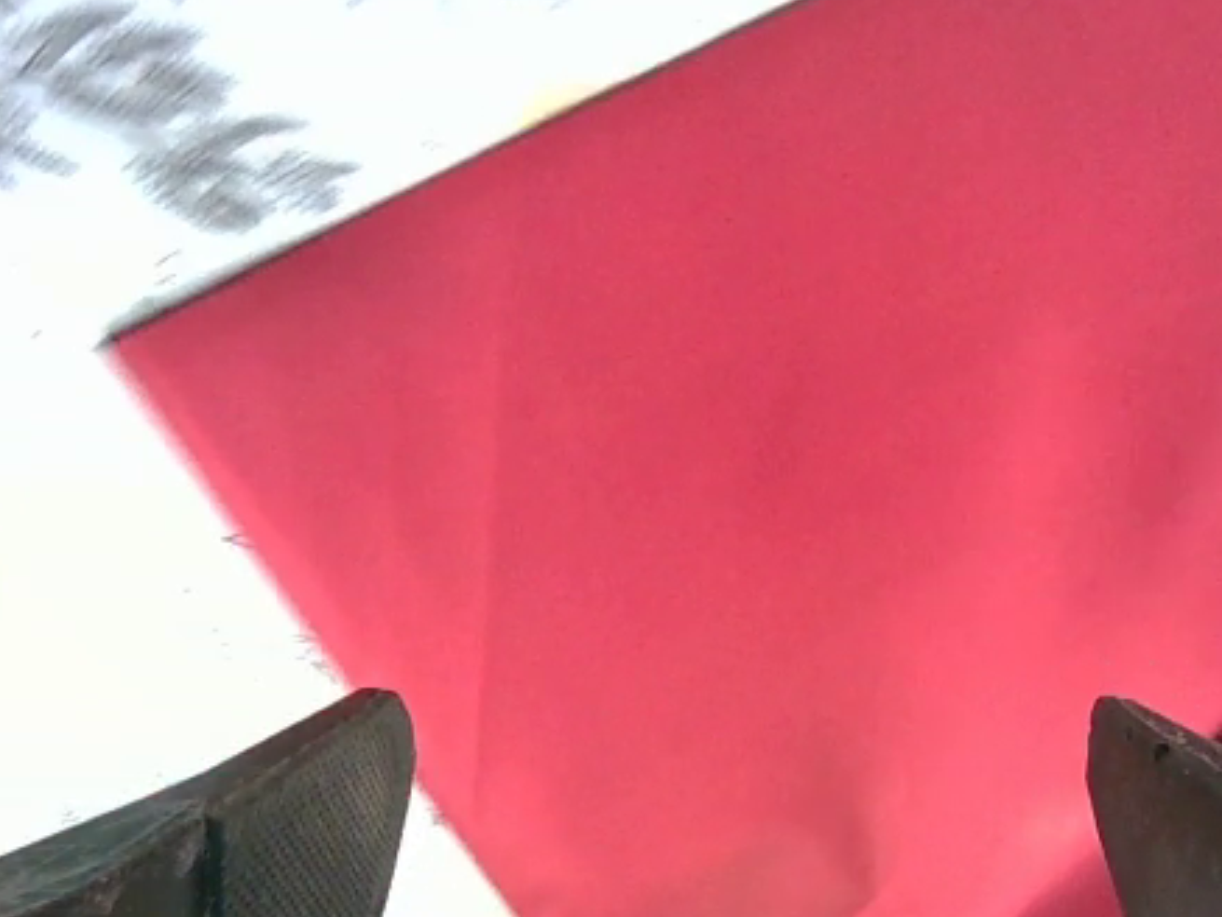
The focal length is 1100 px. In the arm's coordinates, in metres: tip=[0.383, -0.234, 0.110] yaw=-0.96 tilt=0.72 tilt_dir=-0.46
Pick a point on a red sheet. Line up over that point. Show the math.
Red sheet: at (843, 406)
Going straight down, the gripper lands at: (447, 469)
Gap right in the image ≈ 0.093 m
Gap up in the image ≈ -0.007 m (measured in the arm's xy plane; from this camera angle, the point appears above the landing spot)
Image right, in the arm's axes = (cos(yaw), sin(yaw)) = (cos(-0.96), sin(-0.96)) = (0.574, -0.819)
Image up, in the arm's axes = (-sin(yaw), cos(yaw)) = (0.819, 0.574)
Move = gap right * image right + gap up * image up = 0.093 * (0.574, -0.819) + (-0.007) * (0.819, 0.574) = (0.048, -0.080) m
Target = tip + move = (0.383, -0.234) + (0.048, -0.080) = (0.431, -0.314) m
Length of the move = sqrt(0.048^2 + (-0.080)^2) = 0.093 m
Lined up before the move (within 0.02 m)? 0.093 >= 0.02, so no
